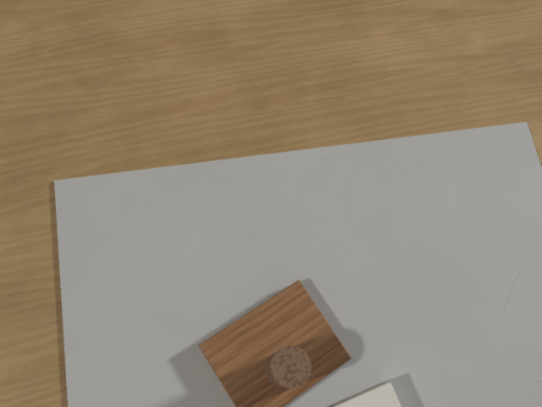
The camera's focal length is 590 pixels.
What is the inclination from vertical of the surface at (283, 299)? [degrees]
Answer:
90°
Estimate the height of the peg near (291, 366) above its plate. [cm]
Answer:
2.9 cm
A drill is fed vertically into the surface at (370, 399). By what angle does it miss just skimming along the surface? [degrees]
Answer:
90°
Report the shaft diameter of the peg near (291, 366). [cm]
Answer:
1.8 cm
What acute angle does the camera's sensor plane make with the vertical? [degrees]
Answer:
71°
